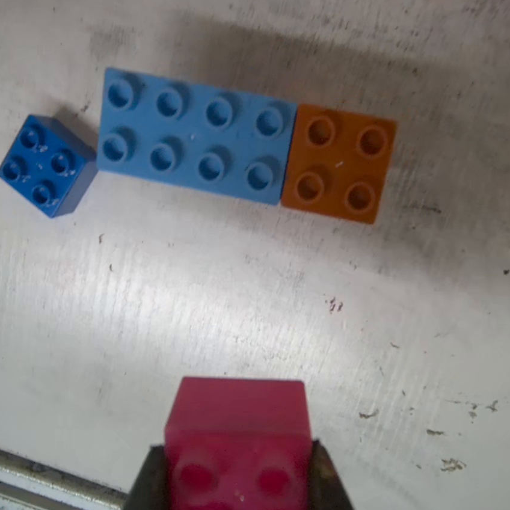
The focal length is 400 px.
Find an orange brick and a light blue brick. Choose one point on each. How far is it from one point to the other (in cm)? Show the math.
Orange brick: pixel (343, 142), depth ≈ 12.9 cm
Light blue brick: pixel (206, 138), depth ≈ 13.3 cm
Gap in the image plane ≈ 4.4 cm
Depth gap = 13.3 − 12.9 = 0.4 cm
Total distance = √(gap in the image plane² + depth gap²) = √(4.4² + 0.4²) = 4.4 cm
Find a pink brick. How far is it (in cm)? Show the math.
Pixel: (238, 438)
Edges: (169, 470), (306, 474)
Span in pixels = √((306 − 169)² + (474 − 470)²) = 137 px
Real span ≈ 3.0 cm
Depth = focal length × real span / span in pixels = 400 × 3.0 / 137 = 8.8 cm
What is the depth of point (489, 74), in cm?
17.6
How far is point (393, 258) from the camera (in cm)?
19.3
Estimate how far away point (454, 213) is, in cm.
18.7
